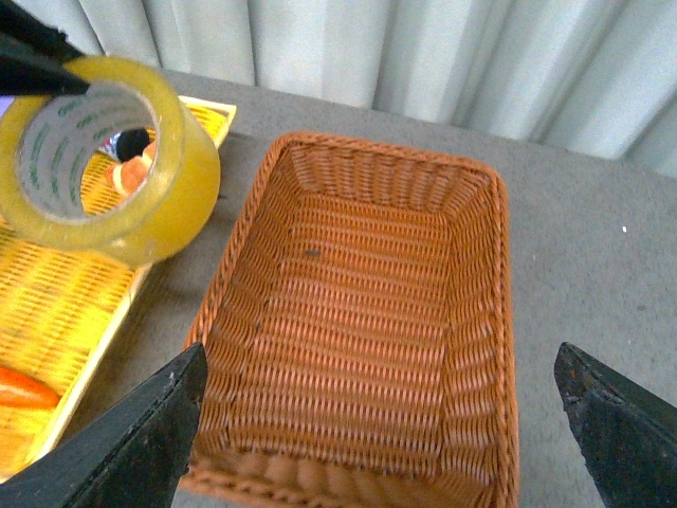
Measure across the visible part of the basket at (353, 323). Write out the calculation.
Actual size ~ 24.5 cm
Edge pixels: (196, 317), (509, 323)
Apparent size = sqrt((509 - 196)**2 + (323 - 317)**2) = 313 px
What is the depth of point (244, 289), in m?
0.36
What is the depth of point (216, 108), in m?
0.47
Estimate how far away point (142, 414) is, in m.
0.08
